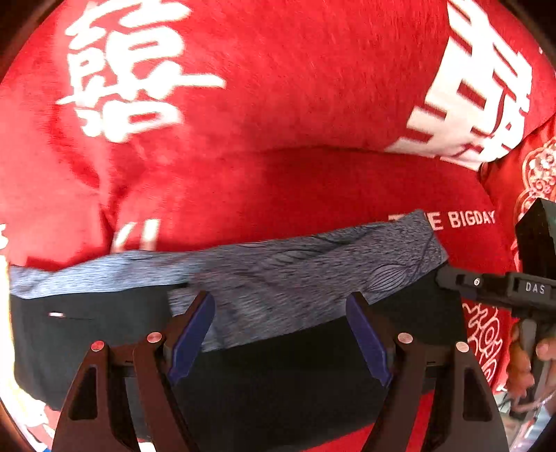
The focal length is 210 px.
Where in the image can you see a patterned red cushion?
(535, 174)

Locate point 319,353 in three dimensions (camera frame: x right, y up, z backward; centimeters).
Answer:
(2.9, -8.2, -13.4)

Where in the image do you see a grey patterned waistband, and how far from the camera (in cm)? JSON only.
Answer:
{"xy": [295, 268], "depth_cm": 15.3}

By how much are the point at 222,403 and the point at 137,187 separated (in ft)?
0.78

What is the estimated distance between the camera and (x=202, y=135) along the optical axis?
164mm

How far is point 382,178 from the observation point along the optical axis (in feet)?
0.78

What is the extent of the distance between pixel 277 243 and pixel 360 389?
5.22 inches

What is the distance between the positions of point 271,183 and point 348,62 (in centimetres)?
14.2

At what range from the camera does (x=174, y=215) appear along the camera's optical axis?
20.9 centimetres

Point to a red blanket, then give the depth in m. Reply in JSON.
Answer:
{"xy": [278, 104], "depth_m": 0.148}

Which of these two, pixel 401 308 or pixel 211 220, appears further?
pixel 211 220

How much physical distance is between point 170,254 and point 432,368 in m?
0.19

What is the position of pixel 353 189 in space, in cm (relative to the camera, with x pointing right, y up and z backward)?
(8.3, 5.2, -22.4)

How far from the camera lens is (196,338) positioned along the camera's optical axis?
0.285 ft

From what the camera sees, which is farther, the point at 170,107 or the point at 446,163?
the point at 446,163

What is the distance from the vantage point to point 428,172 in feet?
0.84

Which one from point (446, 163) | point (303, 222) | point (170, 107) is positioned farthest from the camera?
point (446, 163)

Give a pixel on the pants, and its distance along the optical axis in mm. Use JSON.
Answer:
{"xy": [278, 376], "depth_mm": 129}

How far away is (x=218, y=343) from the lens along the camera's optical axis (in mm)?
133

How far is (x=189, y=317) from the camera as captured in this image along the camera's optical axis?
0.282ft

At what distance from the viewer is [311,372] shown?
5.09 inches
